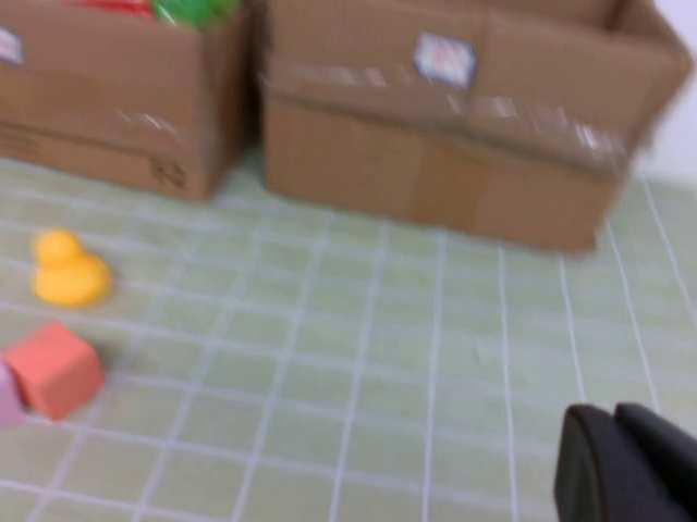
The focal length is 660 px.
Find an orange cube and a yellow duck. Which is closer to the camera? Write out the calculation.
Orange cube: pixel (54, 368), depth ≈ 35.6 cm
Yellow duck: pixel (68, 272), depth ≈ 43.2 cm
Comparison: 35.6 < 43.2
Answer: orange cube
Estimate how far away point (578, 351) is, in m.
0.458
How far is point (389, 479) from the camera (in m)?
0.366
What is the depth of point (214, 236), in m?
0.513
